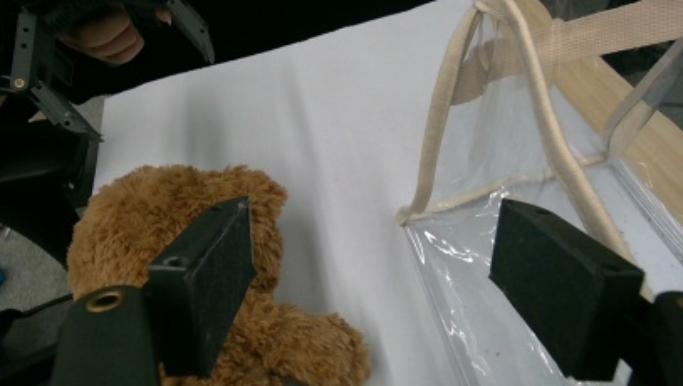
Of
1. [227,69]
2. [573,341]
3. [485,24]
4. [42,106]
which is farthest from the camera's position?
[227,69]

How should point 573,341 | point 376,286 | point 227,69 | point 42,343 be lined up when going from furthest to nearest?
point 227,69 > point 42,343 > point 376,286 > point 573,341

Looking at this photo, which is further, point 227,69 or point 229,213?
point 227,69

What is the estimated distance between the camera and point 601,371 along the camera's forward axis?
0.07 m

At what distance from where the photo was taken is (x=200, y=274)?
6.8 cm

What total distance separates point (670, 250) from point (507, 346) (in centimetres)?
15.2

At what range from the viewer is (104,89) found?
3.997 ft

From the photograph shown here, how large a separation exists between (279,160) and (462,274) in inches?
8.25

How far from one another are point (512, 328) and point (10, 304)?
1.38 metres

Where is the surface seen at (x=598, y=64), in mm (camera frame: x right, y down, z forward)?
(293, -147, 417)

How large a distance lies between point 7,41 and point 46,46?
1.8 cm

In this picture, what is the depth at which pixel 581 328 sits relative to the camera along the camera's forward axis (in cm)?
6.9

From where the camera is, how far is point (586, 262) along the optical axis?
68 mm

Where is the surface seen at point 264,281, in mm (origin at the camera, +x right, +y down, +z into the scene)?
(-50, 57, 235)

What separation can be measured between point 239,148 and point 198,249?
34.1 cm

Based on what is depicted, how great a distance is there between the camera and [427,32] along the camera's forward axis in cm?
46.6

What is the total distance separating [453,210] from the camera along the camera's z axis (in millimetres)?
325

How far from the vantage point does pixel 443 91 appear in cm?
18.7

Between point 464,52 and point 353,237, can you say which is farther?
point 353,237

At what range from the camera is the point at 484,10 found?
155mm

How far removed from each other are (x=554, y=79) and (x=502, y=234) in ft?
1.25

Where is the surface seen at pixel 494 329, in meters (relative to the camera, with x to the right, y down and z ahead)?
(0.111, 0.100, 0.266)

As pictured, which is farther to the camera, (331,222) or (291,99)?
(291,99)
